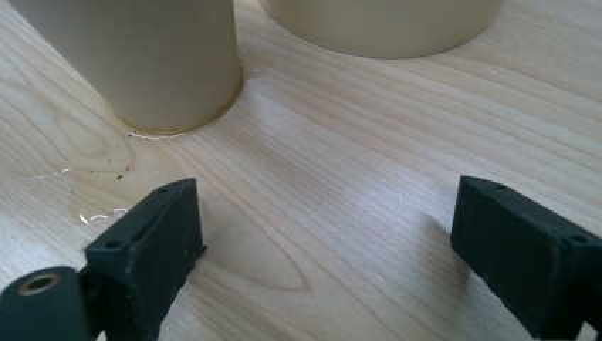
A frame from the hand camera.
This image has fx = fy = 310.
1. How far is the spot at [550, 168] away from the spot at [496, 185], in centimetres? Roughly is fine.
6
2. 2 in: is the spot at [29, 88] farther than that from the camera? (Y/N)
Y
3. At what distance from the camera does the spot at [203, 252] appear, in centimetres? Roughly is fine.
10
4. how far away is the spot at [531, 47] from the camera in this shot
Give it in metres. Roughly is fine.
0.15
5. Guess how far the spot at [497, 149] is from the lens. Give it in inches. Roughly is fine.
5
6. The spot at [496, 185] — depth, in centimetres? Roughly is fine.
8
